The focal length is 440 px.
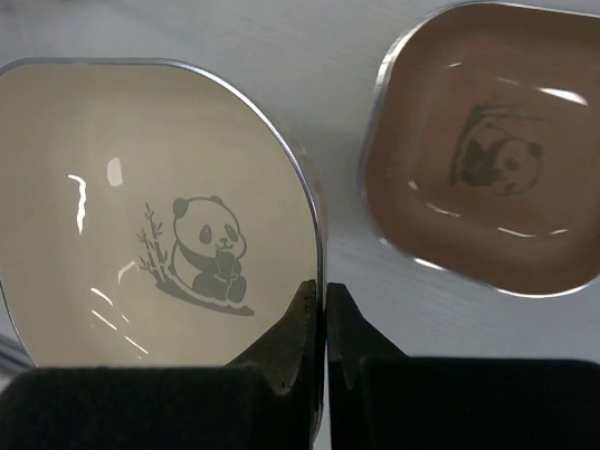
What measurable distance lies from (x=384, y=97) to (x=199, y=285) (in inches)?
5.70

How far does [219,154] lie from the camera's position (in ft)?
0.540

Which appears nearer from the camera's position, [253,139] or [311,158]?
[253,139]

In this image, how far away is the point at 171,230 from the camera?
0.182 meters

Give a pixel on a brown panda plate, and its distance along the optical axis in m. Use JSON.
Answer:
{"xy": [520, 154], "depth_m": 0.251}

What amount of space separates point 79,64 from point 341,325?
0.126m

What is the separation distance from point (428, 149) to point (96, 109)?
18.4cm

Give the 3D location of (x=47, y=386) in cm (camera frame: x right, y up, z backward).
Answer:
(-1.9, -1.2, -3.5)

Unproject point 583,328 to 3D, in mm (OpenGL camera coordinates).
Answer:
(188, -69, -279)

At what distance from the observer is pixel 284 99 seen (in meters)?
0.297

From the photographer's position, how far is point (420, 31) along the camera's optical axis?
0.227m

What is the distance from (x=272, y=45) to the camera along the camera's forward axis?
290 millimetres

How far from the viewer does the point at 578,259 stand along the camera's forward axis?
0.226m

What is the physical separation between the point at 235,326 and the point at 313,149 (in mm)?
154

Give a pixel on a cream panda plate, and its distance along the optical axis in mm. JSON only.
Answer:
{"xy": [130, 200], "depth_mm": 185}

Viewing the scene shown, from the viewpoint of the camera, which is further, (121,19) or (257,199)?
(121,19)

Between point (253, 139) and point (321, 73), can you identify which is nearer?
point (253, 139)

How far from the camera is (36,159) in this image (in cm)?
17.4

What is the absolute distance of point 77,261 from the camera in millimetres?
192
